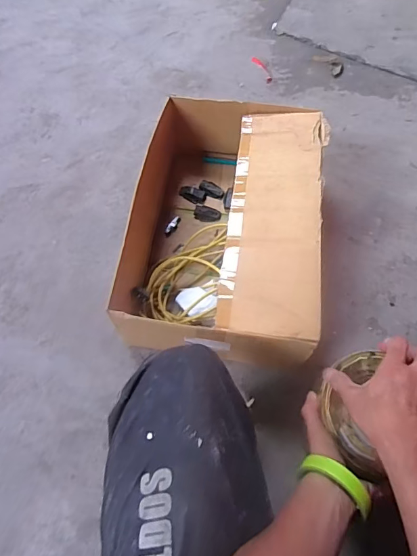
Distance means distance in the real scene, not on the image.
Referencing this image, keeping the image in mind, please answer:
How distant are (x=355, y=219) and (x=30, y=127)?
33.90 inches

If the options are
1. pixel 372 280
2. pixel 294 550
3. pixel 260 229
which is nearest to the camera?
pixel 294 550

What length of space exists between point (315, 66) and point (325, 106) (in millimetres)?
154

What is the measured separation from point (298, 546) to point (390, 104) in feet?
3.507

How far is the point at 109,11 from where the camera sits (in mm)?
1211

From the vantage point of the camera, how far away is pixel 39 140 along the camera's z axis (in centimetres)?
102.8

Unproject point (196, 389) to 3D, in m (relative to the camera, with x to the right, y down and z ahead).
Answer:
(-0.013, 0.122, 0.500)

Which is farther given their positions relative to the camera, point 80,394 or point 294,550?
point 80,394

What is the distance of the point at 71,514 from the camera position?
74.1 centimetres

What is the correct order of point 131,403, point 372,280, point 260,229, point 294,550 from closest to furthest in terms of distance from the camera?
point 294,550, point 131,403, point 260,229, point 372,280

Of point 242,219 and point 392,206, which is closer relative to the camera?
point 242,219

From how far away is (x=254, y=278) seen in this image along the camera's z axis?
0.715m

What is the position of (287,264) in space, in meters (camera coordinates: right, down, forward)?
(0.136, -0.029, 0.714)

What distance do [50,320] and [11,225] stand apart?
0.857 feet

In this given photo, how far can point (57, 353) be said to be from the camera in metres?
0.845

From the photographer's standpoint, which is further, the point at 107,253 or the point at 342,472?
the point at 107,253

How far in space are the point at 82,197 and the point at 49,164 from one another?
13.1 cm

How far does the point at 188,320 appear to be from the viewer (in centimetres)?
75.0

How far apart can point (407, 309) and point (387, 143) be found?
447 millimetres

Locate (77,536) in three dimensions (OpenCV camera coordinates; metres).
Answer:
(-0.210, 0.403, 0.735)

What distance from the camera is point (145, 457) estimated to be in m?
0.466

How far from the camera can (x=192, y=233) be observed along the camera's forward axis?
0.942 meters

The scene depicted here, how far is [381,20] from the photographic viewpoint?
1.201 metres
